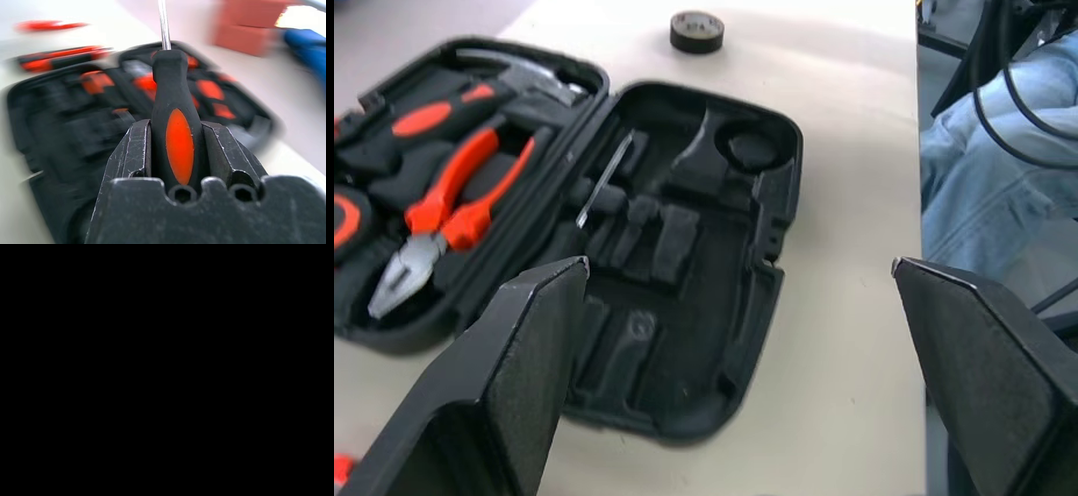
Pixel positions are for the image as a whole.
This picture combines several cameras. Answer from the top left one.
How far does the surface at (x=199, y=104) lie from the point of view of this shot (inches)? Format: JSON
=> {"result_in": 10.9}
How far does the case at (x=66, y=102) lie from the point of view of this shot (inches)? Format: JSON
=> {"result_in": 10.3}
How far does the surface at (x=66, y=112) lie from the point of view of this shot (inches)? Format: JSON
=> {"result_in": 10.0}
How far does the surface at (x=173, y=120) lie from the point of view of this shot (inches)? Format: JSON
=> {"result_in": 3.3}
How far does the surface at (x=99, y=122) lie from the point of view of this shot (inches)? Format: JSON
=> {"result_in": 9.5}
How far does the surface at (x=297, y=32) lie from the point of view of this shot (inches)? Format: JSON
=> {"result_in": 16.7}
